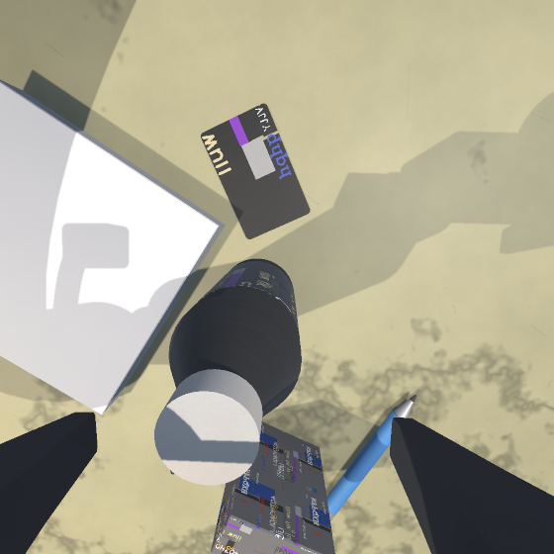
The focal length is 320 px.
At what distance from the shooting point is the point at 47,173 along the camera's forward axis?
0.726 feet

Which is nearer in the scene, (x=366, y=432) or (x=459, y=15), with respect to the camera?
(x=459, y=15)

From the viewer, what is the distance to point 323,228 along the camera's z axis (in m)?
0.250

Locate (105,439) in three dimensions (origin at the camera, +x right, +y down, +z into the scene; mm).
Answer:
(-154, 146, 289)

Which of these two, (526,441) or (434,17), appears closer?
(434,17)

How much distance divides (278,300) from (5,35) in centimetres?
27.9

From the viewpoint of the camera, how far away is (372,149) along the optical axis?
0.784 feet

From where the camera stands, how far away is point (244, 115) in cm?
23.6

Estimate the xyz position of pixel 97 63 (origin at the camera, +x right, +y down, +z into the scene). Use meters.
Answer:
(-0.130, -0.154, 0.233)

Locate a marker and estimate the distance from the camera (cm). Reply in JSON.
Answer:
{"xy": [365, 460], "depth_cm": 27.2}

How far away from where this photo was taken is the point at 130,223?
0.226 m

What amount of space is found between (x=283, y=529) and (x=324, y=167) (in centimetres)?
24.1

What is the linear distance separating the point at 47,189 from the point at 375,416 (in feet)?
1.013

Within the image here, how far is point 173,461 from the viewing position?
0.093 m

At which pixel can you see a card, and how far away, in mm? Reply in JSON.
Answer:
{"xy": [255, 171], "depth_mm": 243}

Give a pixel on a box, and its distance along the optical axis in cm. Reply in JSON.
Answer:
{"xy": [276, 502], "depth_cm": 21.0}

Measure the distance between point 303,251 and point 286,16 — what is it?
0.540ft

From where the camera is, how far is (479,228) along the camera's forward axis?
0.247 meters

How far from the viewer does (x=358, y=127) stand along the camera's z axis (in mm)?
236

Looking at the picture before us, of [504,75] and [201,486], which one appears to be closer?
[504,75]

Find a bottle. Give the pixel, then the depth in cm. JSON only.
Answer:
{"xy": [222, 401], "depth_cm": 8.9}
